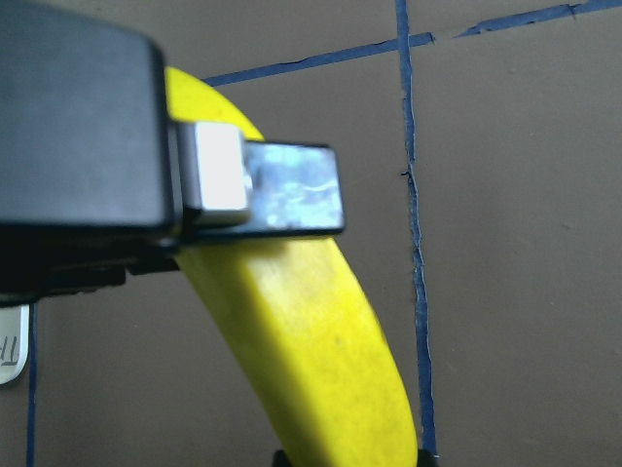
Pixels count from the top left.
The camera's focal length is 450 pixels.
please estimate depth for point (172, 437)
Tell me briefly.
It's roughly 41.0 cm from the lens.
Of point (542, 179) and point (202, 17), which lies nearer to the camera? Tell me briefly.
Pretty sure it's point (542, 179).
Compare the depth of point (511, 148) and point (18, 400). Which is farther? Tell me briefly.
My answer is point (18, 400).
